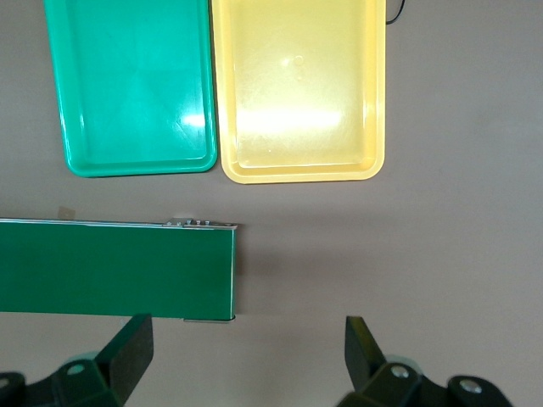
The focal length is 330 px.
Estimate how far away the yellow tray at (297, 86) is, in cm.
52.4
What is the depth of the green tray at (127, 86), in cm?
53.5
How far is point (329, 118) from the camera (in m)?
0.550
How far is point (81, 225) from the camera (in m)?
0.507
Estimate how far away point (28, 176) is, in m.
0.568
